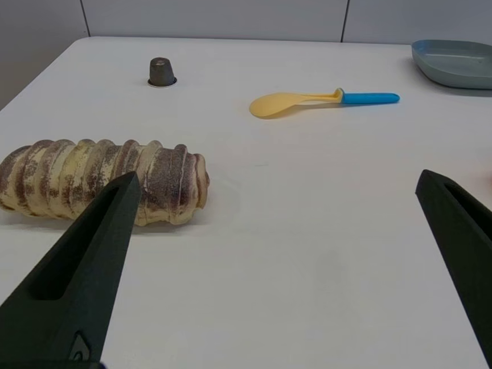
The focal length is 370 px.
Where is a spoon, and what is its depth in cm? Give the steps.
Location: (271, 103)
Edges: (249, 107), (380, 92)
Apparent span = sqrt((380 - 249)^2 + (107 - 92)^2) = 132 px
Real span: about 15.3 cm
Distance from the camera = focal length * real span / apparent span = 370 * 15.3 / 132 = 42.9 cm
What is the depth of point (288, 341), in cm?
20.2
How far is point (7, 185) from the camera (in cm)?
24.7
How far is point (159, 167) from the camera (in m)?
0.254
